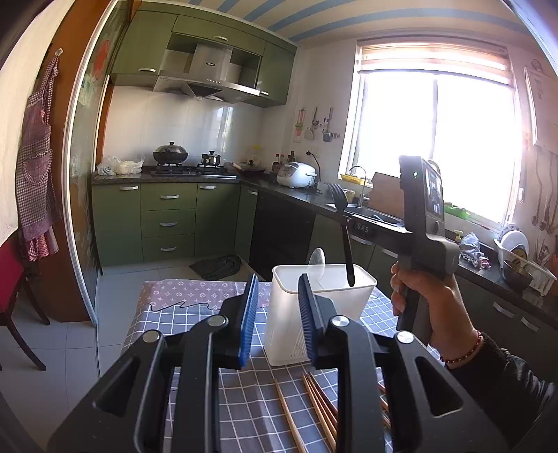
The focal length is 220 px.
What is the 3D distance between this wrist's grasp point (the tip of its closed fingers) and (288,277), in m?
0.165

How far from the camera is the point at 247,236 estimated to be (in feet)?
6.047

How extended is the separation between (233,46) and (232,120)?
33.72 inches

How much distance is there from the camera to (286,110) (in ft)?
6.665

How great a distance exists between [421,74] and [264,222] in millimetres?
1789

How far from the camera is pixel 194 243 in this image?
1.787 meters

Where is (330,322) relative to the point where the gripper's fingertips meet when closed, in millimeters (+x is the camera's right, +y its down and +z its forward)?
(21, 2, -53)

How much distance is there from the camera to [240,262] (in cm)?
201.0

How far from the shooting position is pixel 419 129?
47.19 inches

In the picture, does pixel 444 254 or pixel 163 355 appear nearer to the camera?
pixel 163 355

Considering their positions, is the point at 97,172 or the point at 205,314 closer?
the point at 205,314

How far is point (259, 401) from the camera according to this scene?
0.221 meters

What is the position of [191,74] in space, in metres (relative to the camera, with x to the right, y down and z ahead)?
(-0.692, -1.252, 1.310)

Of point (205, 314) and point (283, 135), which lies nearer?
point (205, 314)

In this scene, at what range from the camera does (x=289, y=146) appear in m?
2.090

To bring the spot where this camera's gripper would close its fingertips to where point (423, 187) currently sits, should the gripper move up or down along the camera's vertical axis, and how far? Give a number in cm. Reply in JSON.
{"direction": "up", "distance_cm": 7.4}

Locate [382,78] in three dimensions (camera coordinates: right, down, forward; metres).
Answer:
(0.903, -1.284, 1.345)

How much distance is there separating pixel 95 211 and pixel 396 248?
174.3 cm

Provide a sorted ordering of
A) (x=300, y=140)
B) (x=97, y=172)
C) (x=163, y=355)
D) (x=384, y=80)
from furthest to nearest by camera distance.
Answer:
(x=300, y=140), (x=384, y=80), (x=97, y=172), (x=163, y=355)

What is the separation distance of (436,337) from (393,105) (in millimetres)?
1780

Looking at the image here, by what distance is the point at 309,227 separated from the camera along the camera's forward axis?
126.0 centimetres

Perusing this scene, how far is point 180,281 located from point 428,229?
0.490 m

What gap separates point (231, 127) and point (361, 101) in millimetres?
1370

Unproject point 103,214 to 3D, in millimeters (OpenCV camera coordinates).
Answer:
(-1284, -102, 1196)

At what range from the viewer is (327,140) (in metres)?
1.754

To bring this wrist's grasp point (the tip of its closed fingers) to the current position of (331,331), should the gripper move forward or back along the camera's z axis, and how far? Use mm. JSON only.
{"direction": "back", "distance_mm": 57}

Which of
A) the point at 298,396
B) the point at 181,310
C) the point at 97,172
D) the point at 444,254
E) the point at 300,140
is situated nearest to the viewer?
the point at 444,254
